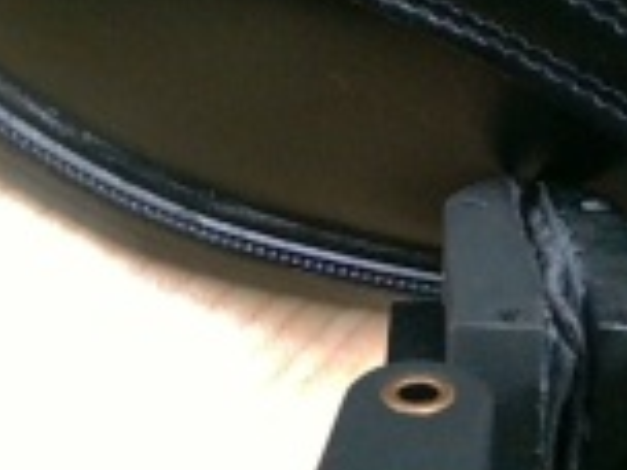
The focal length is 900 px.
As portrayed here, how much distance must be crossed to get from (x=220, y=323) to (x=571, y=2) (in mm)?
70

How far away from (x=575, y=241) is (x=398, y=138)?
0.024m

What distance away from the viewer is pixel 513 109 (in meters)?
0.094

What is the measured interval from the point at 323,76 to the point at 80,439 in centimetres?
5.9

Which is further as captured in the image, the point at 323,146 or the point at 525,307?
the point at 323,146

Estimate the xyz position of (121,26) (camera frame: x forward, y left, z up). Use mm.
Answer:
(120, 24, 27)

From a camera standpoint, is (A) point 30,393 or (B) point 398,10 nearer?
(B) point 398,10

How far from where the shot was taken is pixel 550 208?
9.6cm

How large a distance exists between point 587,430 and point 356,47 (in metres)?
0.045

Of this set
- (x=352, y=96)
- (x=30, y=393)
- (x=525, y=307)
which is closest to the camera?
(x=525, y=307)

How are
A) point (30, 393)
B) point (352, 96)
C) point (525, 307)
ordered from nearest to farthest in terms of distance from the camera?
point (525, 307) < point (352, 96) < point (30, 393)

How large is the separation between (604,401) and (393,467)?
2.4 cm

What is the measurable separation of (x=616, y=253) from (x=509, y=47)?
0.077ft

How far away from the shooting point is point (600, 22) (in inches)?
3.34

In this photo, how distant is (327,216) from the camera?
0.116 metres

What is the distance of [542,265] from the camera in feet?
0.291

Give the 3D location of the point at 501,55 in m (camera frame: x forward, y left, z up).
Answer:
(0.089, -0.019, 0.018)

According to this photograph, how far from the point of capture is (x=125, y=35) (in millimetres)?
119

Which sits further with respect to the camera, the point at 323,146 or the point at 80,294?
the point at 80,294

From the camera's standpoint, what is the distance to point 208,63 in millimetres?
119

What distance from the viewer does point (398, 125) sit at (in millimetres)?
100

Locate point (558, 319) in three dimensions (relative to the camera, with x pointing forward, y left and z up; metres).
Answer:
(0.082, -0.023, -0.008)

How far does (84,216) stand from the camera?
5.27 inches
